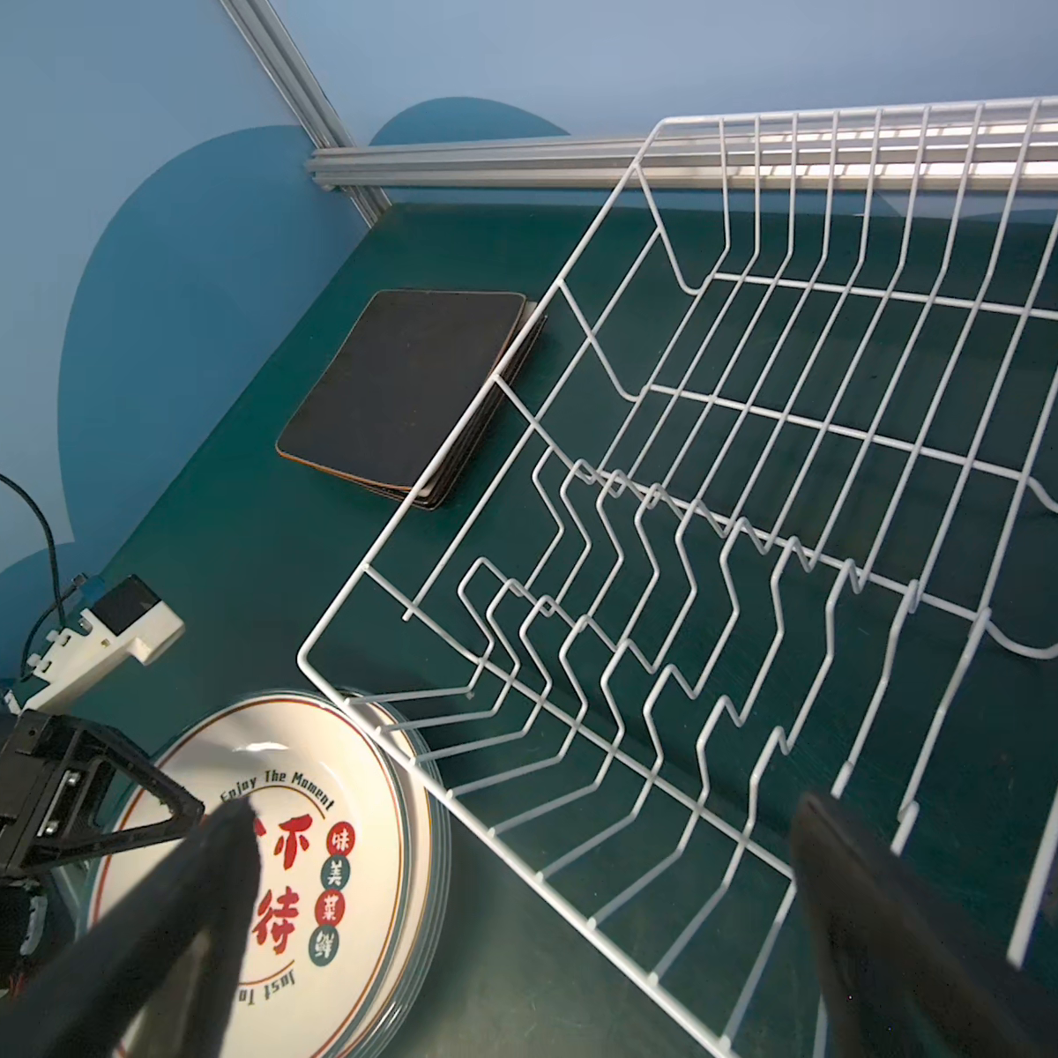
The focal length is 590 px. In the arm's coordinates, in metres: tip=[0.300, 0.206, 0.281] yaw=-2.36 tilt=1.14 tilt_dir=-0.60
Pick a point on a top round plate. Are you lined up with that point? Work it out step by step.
Top round plate: at (367, 787)
Spot straight below the gripper: (714, 906)
Error right in the image ≈ -0.202 m
Error up in the image ≈ 0.066 m
Image right, in the arm's axes = (cos(yaw), sin(yaw)) = (cos(-2.36), sin(-2.36)) = (-0.710, -0.704)
Image up, in the arm's axes = (-sin(yaw), cos(yaw)) = (0.704, -0.710)
Move = error right × image right + error up × image up = -0.202 × (-0.710, -0.704) + 0.066 × (0.704, -0.710) = (0.190, 0.095) m
Target = tip + move = (0.300, 0.206) + (0.190, 0.095) = (0.490, 0.301) m
Distance to move = √(0.190² + 0.095²) = 0.212 m
Lined up (within 0.02 m)? 0.212 ≥ 0.02, so no
